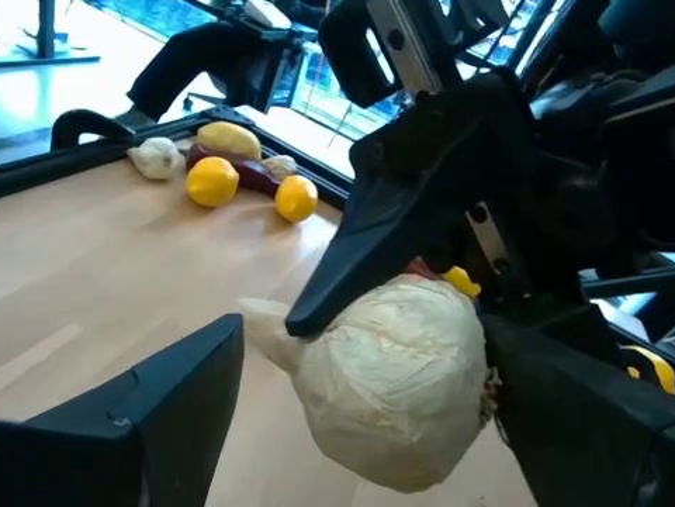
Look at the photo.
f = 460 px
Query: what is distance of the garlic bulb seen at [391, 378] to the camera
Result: The garlic bulb seen at [391, 378] sits 8.6cm from the camera.
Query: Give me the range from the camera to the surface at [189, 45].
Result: The z-distance from the camera to the surface at [189, 45] is 202.5cm.
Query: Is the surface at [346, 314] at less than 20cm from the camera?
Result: Yes
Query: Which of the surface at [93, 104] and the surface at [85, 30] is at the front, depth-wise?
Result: Of the surface at [85, 30] and the surface at [93, 104], the one nearer the lens is the surface at [93, 104].
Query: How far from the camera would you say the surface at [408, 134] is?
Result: The distance from the camera to the surface at [408, 134] is 13.2cm.
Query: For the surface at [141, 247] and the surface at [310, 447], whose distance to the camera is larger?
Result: Of the surface at [141, 247] and the surface at [310, 447], the more distant from the viewpoint is the surface at [141, 247].
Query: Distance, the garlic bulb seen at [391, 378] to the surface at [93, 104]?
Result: Straight-line distance, the garlic bulb seen at [391, 378] to the surface at [93, 104]: 283.2cm.
